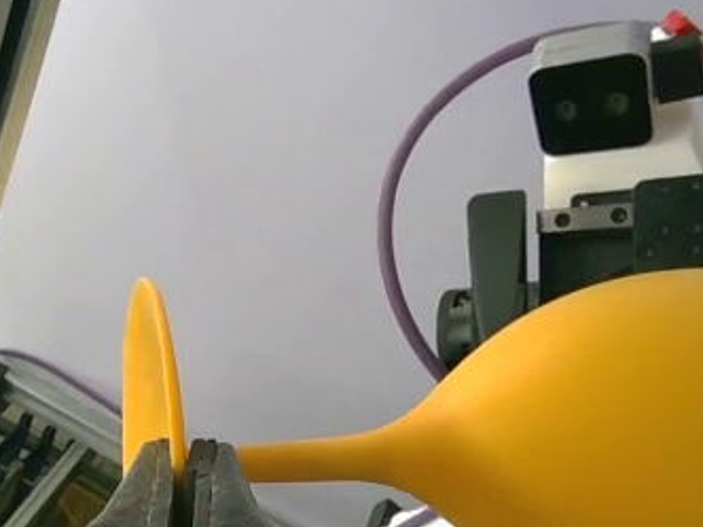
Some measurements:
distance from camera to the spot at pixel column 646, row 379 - 17.4 cm
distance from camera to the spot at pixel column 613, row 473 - 16.8 cm
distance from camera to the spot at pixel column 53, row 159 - 85.3 cm
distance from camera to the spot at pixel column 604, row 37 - 33.2 cm
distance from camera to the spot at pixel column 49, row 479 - 277.9 cm
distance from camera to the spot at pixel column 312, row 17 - 74.9 cm
